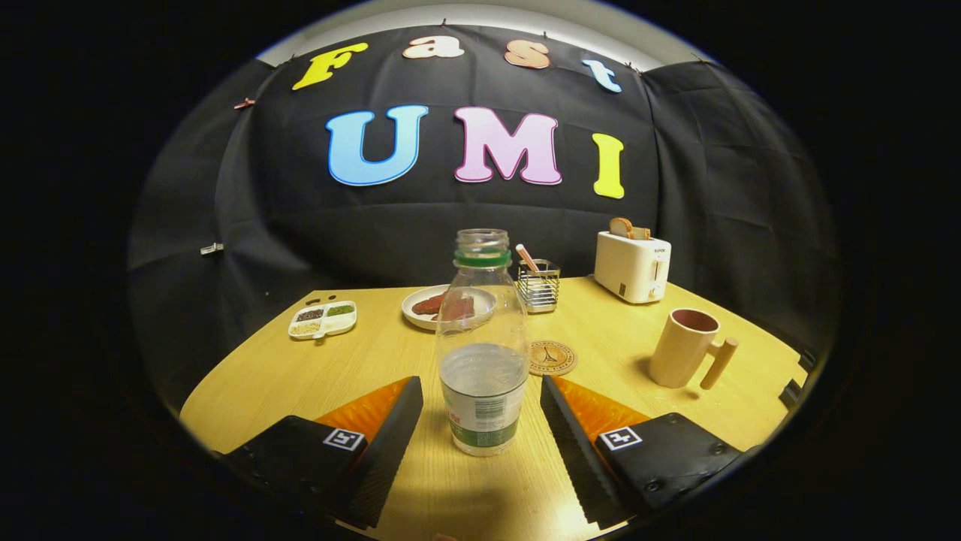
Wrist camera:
<question>Width across the bottle near column 482, row 348, please.</question>
<answer>Roughly 54 mm</answer>
<question>Depth to the round wooden coaster near column 552, row 358, please.</question>
<answer>Roughly 321 mm</answer>
